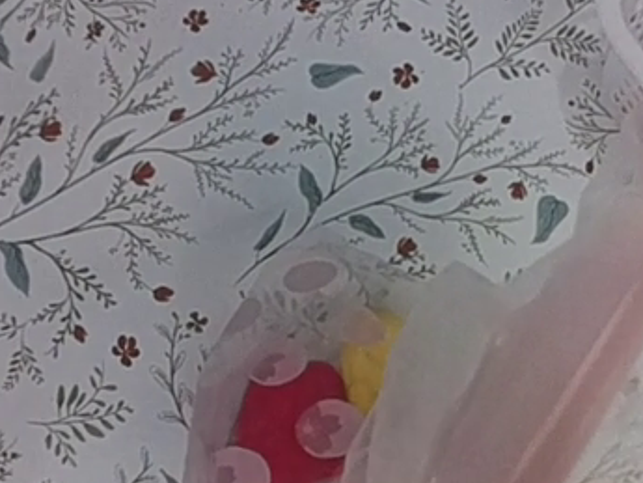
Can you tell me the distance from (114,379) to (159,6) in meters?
0.241

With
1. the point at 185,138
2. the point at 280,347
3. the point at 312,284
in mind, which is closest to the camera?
the point at 280,347

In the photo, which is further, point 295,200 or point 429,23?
point 429,23

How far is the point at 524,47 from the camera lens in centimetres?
39.3

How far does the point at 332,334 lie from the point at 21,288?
197 mm

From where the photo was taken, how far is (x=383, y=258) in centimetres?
36.4

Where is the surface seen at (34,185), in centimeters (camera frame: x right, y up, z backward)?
(-18.3, 3.7, -37.9)

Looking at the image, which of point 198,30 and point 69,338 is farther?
point 198,30

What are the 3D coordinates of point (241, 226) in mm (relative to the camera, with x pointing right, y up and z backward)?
(-47, 9, -370)

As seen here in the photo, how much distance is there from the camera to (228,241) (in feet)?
1.209

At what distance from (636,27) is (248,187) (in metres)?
0.260

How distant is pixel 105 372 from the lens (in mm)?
354

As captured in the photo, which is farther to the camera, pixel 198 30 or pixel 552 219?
pixel 198 30

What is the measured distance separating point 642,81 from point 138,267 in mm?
293

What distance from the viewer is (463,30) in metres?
0.396

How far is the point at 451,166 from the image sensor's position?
37.6 centimetres

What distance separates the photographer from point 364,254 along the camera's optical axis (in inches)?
14.38

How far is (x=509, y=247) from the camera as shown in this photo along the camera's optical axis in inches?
14.38

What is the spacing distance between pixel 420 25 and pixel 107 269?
24.8cm

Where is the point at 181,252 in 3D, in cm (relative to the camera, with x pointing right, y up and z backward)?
(-8.2, -0.6, -36.8)

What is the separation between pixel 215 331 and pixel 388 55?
0.657ft

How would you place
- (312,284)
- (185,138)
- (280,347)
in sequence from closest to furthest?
(280,347) → (312,284) → (185,138)

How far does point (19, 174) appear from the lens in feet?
1.249
